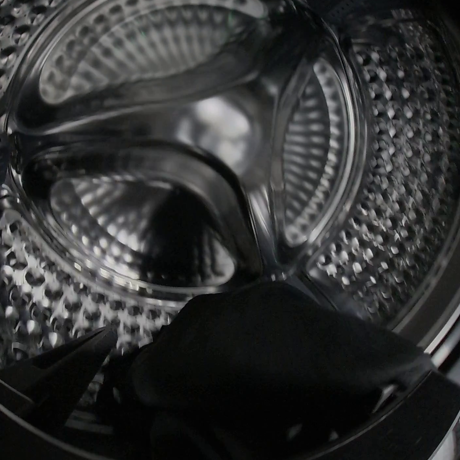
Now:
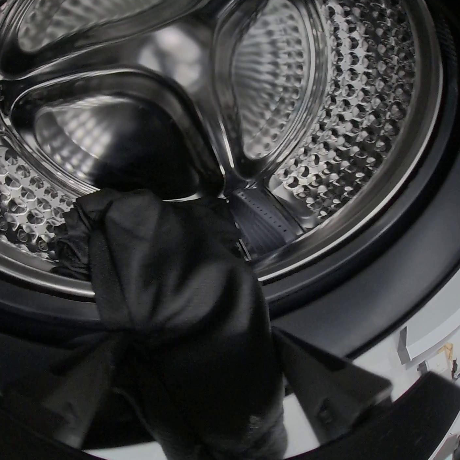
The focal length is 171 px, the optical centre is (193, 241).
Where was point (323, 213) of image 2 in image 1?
[371, 310]
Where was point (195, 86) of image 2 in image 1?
[240, 166]
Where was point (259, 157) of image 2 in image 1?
[298, 243]
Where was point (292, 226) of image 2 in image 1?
hidden
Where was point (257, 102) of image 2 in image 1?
[301, 181]
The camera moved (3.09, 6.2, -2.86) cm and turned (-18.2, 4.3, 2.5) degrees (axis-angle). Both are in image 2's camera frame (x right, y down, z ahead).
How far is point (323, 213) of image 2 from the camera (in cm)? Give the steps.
Match in image 1: (371, 310)
Lens distortion: too large to triangulate
Estimated depth ~ 20.0 cm
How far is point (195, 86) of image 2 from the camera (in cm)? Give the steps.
Match in image 1: (240, 166)
Lens distortion: too large to triangulate
Estimated depth ~ 16.2 cm
